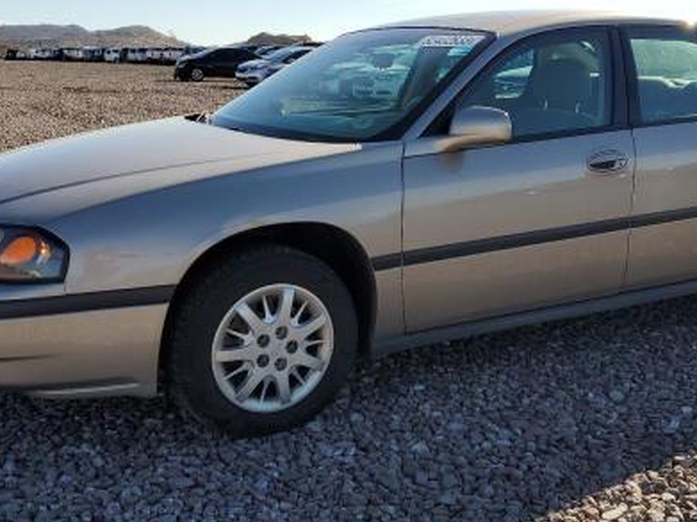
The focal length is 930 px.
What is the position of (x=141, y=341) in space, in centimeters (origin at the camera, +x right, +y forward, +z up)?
(-72, 329, -28)

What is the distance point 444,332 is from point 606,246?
883mm

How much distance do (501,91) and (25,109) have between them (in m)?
14.6

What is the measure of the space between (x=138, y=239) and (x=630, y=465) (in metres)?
1.94

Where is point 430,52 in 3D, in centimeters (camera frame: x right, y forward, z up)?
(37, 417, 93)

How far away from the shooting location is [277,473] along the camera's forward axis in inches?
130

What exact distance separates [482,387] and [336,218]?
110 centimetres

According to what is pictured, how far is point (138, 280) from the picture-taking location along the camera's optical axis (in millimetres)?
3226

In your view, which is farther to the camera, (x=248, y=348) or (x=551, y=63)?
(x=551, y=63)

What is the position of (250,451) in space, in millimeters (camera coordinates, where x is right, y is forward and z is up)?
(-361, 3451, -705)

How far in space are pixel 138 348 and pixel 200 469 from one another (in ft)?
1.58

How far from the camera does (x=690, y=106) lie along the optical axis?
14.6 feet

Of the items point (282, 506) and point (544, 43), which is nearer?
point (282, 506)

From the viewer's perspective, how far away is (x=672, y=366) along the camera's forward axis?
4.34m

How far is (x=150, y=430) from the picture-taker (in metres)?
3.61

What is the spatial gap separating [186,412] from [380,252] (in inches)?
37.6

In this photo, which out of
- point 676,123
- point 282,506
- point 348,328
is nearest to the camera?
point 282,506

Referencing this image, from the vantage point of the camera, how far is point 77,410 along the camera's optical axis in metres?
3.75

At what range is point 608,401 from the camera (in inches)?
155

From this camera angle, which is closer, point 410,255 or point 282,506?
point 282,506

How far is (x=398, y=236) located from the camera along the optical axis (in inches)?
143

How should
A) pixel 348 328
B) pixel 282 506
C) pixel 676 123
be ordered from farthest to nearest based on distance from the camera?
pixel 676 123, pixel 348 328, pixel 282 506

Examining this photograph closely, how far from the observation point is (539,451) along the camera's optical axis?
3497mm
